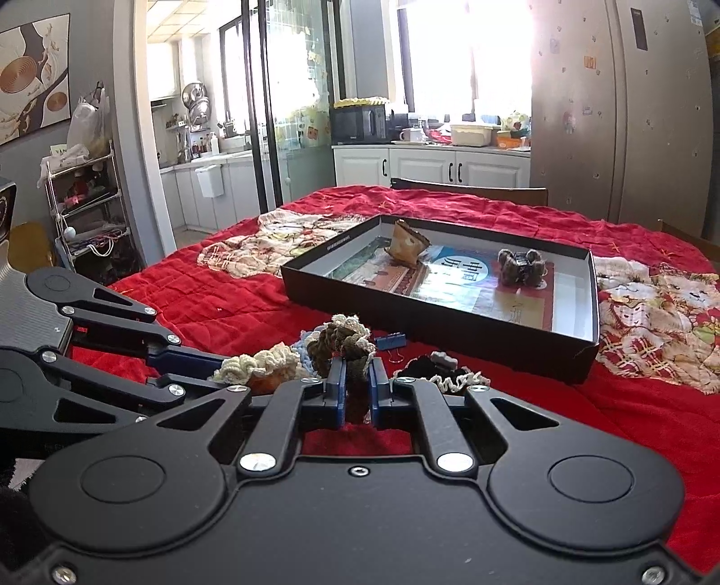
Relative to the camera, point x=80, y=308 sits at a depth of 0.14 m.
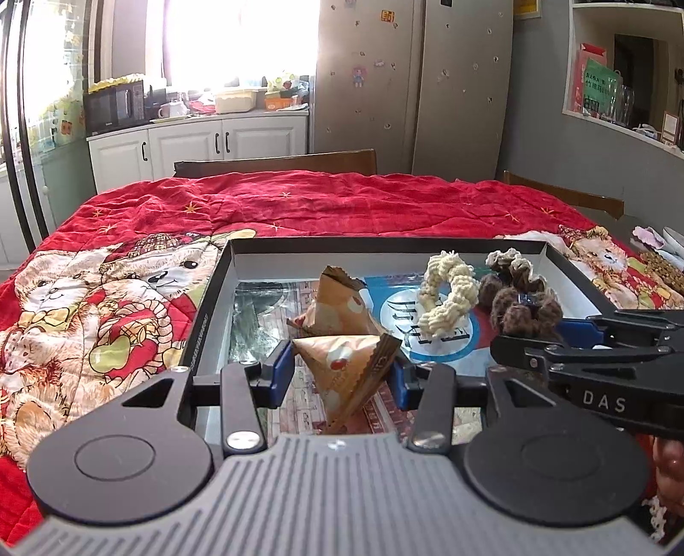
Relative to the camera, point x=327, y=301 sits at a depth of 0.19 m.
